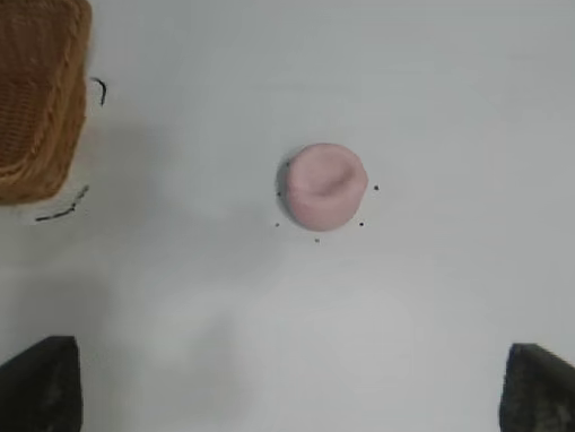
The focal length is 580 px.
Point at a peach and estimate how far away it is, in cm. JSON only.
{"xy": [322, 186], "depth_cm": 42.7}
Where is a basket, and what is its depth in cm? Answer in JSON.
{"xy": [1, 97], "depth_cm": 52.0}
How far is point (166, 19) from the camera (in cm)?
57.0
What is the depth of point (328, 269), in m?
0.432
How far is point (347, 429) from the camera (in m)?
0.379
